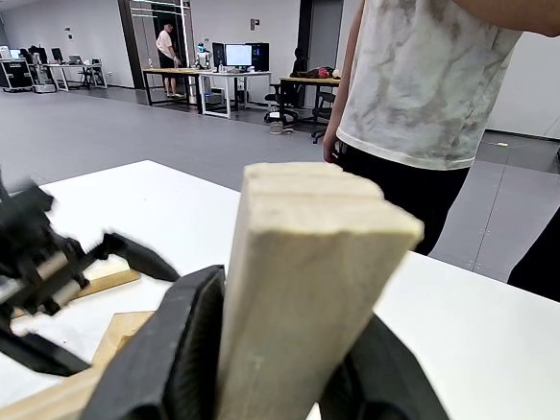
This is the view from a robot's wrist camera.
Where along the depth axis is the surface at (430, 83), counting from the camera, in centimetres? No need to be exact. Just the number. 61
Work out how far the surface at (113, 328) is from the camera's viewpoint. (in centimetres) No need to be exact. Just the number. 26
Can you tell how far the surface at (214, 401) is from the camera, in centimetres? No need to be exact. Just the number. 6
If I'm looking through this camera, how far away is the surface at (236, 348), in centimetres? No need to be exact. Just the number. 6
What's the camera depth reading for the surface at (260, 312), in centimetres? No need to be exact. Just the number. 5
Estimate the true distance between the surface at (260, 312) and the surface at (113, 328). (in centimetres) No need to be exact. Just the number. 28
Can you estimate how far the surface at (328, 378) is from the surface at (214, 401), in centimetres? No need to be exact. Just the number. 3
